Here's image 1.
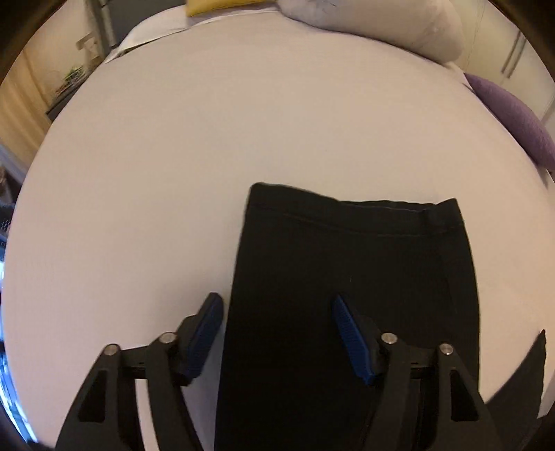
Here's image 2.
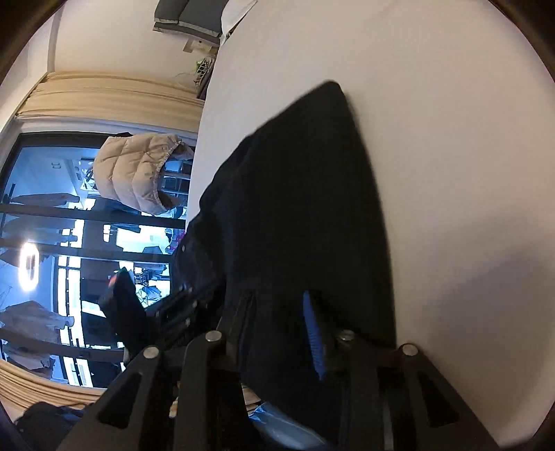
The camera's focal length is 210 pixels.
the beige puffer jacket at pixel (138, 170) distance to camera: 94.3 centimetres.
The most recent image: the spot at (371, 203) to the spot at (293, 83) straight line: 18.8 centimetres.
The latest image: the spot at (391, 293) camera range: 10.2 centimetres.
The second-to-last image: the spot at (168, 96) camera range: 16.9 centimetres.
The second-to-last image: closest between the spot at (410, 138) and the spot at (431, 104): The spot at (410, 138).
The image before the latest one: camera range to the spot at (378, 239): 12.8 centimetres.
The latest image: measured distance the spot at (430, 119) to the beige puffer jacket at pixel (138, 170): 127.3 centimetres.
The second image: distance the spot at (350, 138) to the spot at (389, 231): 6.2 centimetres.
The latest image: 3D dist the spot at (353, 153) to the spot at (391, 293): 8.5 centimetres.
